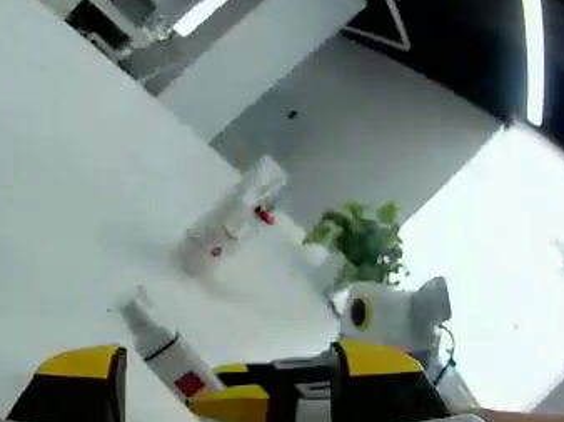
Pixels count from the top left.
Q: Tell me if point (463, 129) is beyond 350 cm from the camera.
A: No
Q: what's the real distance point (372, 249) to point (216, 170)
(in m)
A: Roughly 0.599 m.
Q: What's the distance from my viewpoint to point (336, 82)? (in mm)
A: Maybe 3640 mm.
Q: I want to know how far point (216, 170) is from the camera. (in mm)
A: About 1131 mm.
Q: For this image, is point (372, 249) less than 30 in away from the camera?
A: No
